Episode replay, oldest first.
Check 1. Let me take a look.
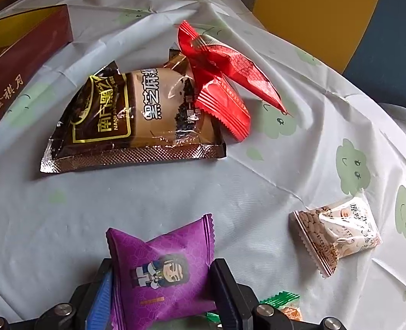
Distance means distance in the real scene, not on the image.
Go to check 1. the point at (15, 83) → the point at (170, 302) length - 9 inches
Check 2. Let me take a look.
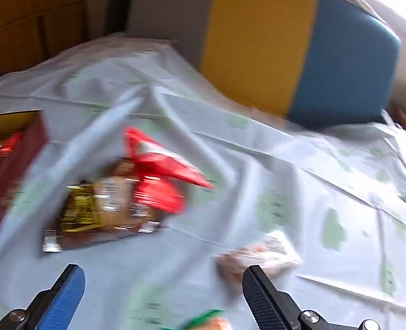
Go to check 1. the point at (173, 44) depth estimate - 9 inches
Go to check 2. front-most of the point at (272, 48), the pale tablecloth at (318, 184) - The pale tablecloth at (318, 184)
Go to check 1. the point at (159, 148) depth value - 6 inches
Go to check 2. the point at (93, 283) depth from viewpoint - 7 inches
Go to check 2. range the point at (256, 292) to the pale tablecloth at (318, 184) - 11 inches
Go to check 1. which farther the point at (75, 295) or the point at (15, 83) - The point at (15, 83)
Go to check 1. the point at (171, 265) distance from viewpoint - 4 inches
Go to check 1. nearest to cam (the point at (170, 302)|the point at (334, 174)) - The point at (170, 302)
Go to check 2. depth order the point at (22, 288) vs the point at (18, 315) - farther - The point at (22, 288)
